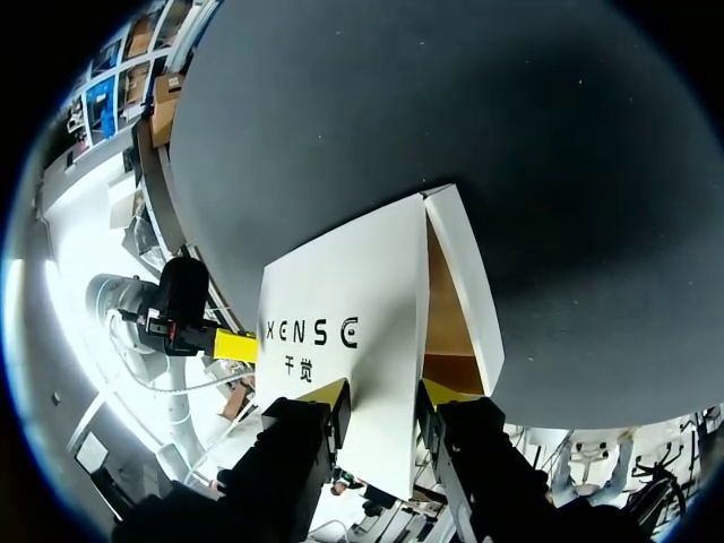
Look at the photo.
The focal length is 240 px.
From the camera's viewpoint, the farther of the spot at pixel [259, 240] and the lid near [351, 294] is the spot at pixel [259, 240].
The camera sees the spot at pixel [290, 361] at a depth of 184 mm.
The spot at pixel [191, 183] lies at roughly 369 mm from the camera.
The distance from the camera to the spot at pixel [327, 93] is 128 mm.
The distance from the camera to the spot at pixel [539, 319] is 137 mm.
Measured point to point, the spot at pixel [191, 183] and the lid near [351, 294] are 521 mm apart.
